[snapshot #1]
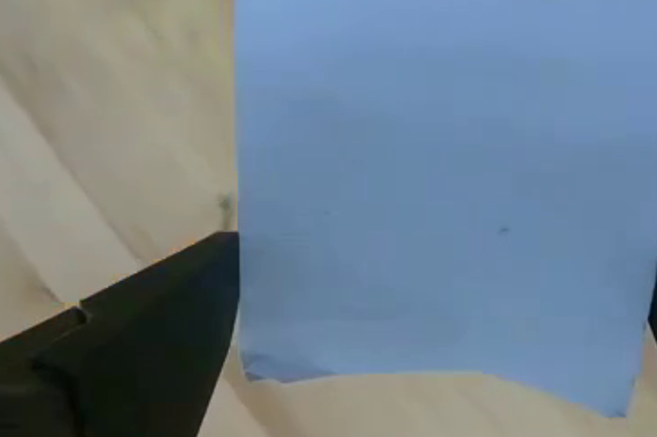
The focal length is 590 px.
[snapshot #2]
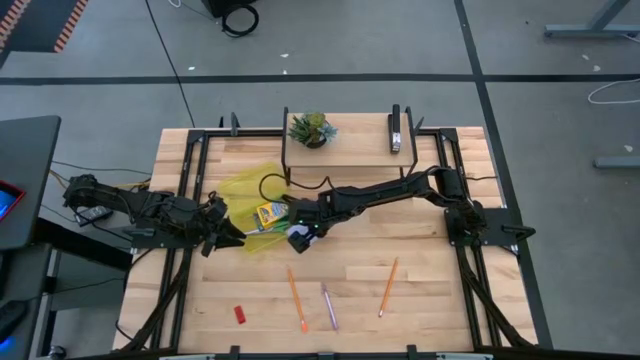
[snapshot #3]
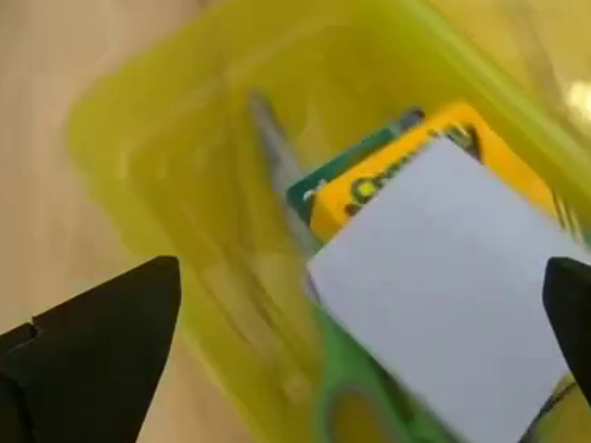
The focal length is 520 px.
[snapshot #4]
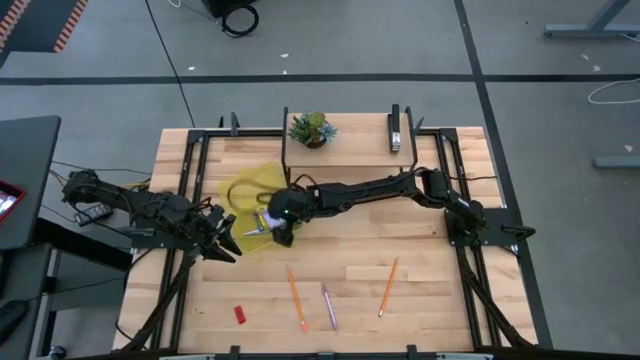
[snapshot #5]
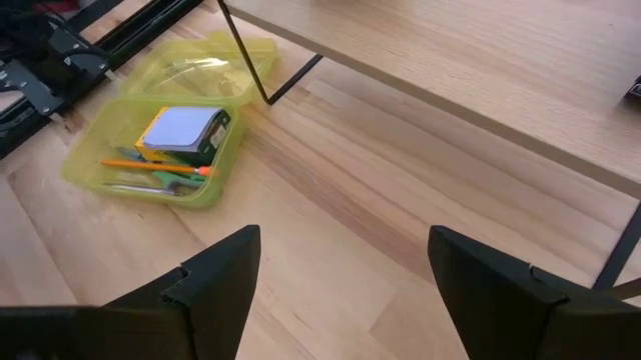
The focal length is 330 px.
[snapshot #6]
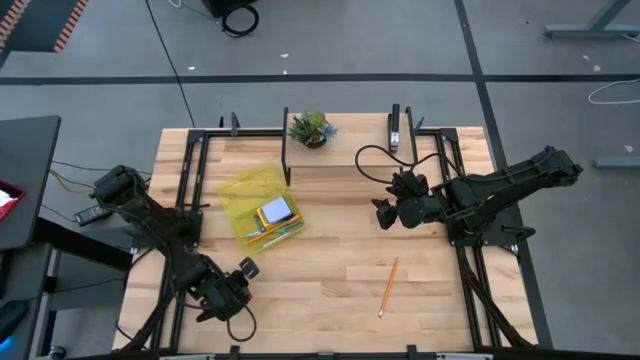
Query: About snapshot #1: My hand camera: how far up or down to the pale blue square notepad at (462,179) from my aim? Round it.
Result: 2 cm up
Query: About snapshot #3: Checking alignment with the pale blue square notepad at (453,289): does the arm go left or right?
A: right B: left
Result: A
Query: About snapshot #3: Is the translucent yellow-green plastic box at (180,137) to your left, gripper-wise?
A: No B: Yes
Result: B
